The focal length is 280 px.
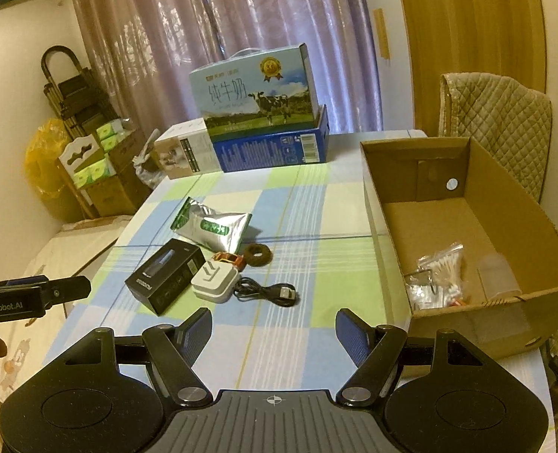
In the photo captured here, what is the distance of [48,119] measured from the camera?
119.9cm

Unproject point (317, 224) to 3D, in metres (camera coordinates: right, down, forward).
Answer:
(0.068, -0.005, 0.498)

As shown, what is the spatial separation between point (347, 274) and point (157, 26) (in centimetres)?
182.0

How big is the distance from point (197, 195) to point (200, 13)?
129.8 centimetres

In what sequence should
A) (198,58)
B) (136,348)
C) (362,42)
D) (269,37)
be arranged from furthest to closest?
(198,58)
(269,37)
(362,42)
(136,348)

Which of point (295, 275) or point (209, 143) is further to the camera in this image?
point (209, 143)

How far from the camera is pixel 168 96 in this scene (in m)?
1.628

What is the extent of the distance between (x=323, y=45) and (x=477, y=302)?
1.471 meters

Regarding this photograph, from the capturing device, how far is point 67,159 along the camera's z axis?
1225mm

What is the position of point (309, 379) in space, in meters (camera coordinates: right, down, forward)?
(0.035, 0.172, 0.281)

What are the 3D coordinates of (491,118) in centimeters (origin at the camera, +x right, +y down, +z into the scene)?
(60.0, -31.9, 58.4)

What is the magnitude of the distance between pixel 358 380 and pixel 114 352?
68 millimetres

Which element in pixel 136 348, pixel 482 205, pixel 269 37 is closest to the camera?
pixel 136 348

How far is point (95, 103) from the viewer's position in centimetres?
161.2

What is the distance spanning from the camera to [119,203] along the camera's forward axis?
50.48 inches

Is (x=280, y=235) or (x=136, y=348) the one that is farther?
(x=280, y=235)

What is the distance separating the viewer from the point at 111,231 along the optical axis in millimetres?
1216

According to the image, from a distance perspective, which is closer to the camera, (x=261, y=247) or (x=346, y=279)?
(x=346, y=279)

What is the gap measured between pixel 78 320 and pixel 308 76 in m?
0.698

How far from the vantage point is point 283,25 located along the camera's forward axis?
1.267 meters

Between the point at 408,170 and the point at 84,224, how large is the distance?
1649 mm

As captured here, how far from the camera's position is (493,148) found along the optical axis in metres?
0.629

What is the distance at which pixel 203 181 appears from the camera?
74.1cm
